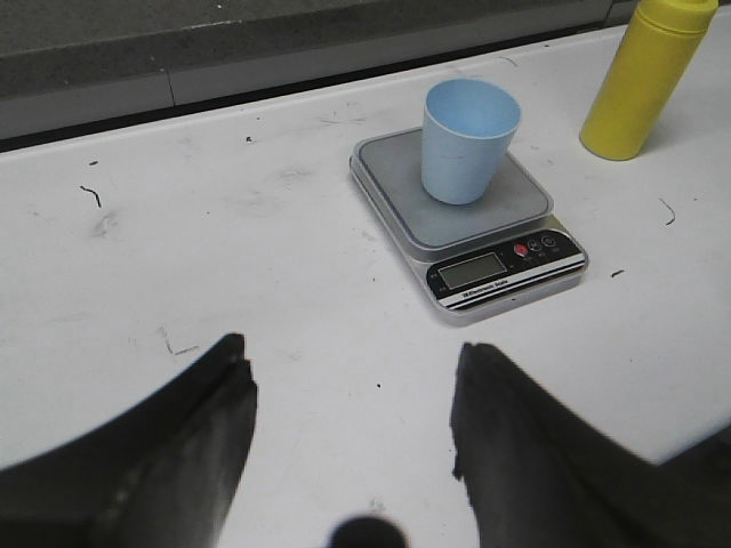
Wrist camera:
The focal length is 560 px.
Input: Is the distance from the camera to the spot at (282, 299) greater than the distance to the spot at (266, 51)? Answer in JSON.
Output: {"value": false}
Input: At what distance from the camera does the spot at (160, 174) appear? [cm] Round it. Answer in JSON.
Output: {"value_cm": 53}
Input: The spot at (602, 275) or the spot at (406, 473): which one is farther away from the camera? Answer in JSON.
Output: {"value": "spot at (602, 275)"}
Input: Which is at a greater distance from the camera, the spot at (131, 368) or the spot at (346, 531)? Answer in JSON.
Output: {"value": "spot at (131, 368)"}
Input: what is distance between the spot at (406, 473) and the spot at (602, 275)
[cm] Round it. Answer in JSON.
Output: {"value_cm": 25}
